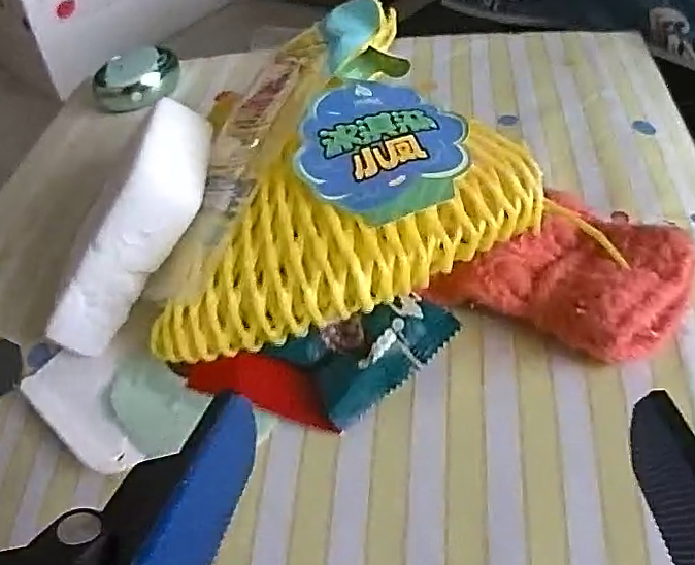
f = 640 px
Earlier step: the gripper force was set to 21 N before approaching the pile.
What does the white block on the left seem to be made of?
White foam
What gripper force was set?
21 N
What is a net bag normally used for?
Holding or packaging items
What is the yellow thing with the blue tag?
It is a mesh net bag with a label attached.
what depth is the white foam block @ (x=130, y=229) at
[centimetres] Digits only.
22.2
